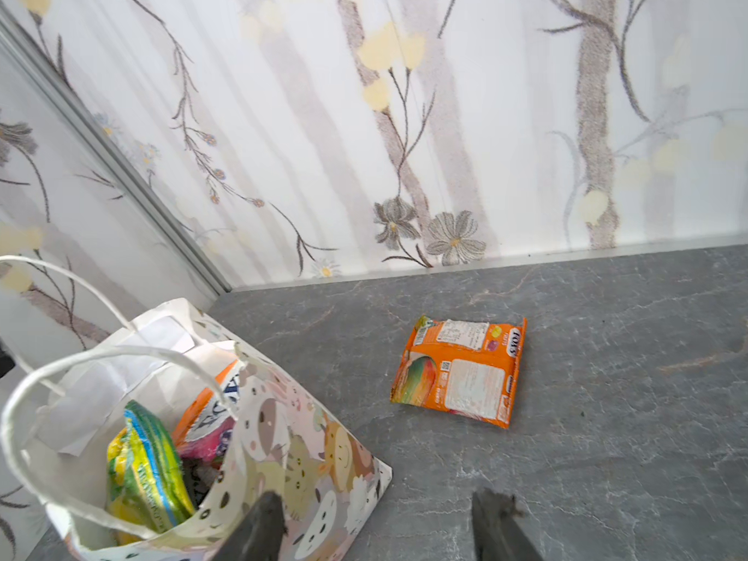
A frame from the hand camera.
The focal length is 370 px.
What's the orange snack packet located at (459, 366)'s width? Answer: roughly 0.144 meters
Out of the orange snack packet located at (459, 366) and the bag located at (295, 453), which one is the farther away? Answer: the orange snack packet
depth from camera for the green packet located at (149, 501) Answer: roughly 0.234 meters
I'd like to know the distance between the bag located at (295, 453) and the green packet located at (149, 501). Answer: roughly 0.093 meters
